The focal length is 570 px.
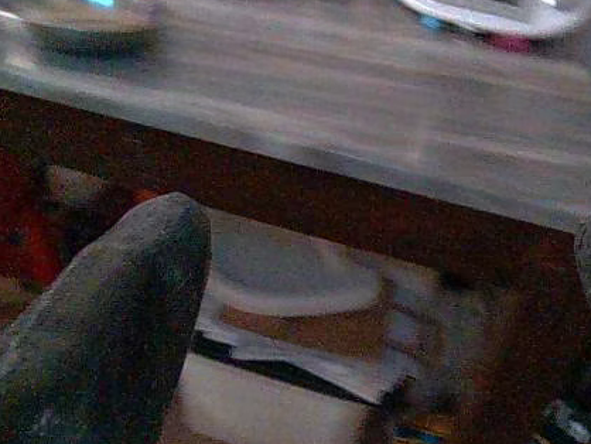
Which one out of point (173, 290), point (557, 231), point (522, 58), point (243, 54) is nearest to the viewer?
point (173, 290)

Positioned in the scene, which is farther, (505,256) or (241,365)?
(241,365)

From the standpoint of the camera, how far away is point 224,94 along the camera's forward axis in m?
0.416

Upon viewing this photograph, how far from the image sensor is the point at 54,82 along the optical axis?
397mm

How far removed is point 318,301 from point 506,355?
451 mm

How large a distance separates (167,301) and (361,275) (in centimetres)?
82.3

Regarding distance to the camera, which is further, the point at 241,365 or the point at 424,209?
the point at 241,365

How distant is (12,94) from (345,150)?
233 mm

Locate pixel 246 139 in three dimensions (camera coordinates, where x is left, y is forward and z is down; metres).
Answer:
(0.031, 0.372, -0.054)

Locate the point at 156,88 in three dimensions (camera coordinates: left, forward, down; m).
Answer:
(0.098, 0.409, -0.095)

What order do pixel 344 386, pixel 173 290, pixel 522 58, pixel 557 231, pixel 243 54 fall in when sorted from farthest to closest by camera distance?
1. pixel 344 386
2. pixel 522 58
3. pixel 243 54
4. pixel 557 231
5. pixel 173 290

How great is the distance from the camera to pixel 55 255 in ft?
3.112

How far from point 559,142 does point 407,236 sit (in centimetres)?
15.0

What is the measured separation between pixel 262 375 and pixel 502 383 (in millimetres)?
450

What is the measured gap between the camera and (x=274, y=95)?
16.77 inches

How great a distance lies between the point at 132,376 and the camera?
0.237 ft

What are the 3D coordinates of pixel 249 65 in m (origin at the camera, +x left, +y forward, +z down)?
(0.037, 0.470, -0.129)

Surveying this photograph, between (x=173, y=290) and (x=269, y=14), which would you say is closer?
(x=173, y=290)

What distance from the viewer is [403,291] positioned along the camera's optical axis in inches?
36.42

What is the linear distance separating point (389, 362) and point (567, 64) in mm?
460

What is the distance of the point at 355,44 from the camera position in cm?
56.5

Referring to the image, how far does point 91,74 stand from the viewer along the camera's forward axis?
41.4 cm

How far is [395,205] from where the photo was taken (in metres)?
0.366
